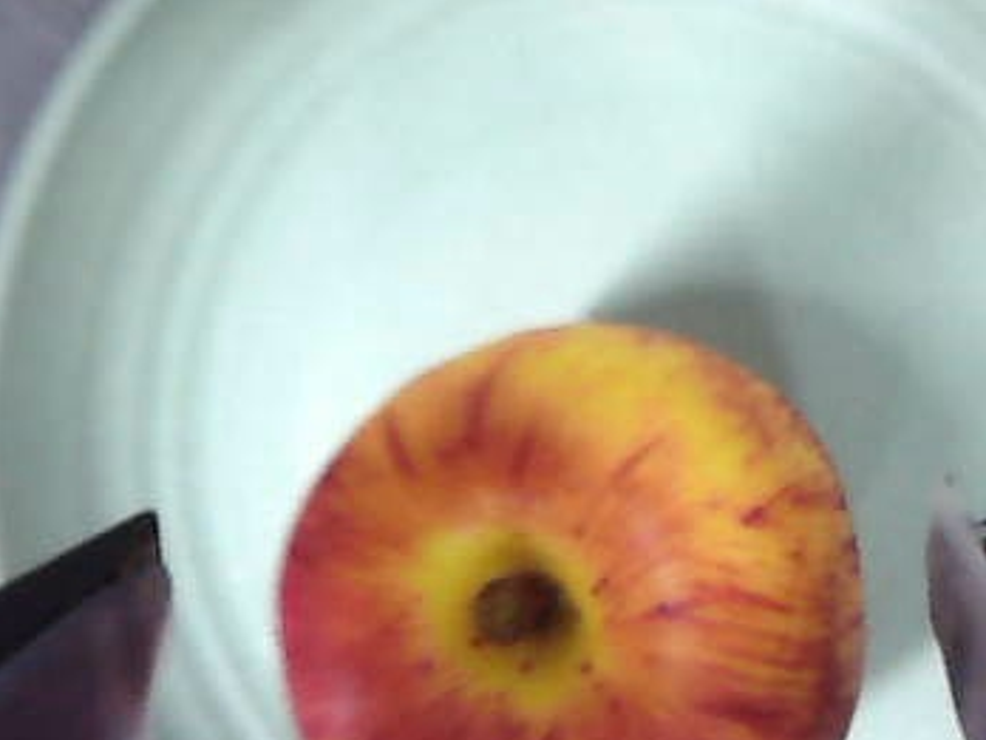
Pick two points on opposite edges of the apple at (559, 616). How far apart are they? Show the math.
True size ~ 6.5 cm
Endpoints: (284, 628), (859, 603)
Apparent size = sqrt((859 - 284)**2 + (628 - 603)**2) = 576 px
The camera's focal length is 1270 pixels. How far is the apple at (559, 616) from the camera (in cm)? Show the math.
Distance from the camera = focal length * true size / apparent size = 1270 * 6.5 / 576 = 14.3 cm
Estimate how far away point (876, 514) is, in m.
0.19
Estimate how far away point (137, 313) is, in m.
0.20
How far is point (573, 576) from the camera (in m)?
0.14
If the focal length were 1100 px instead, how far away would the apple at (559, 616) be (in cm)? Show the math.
Distance from the camera = focal length * true size / apparent size = 1100 * 6.5 / 576 = 12.4 cm
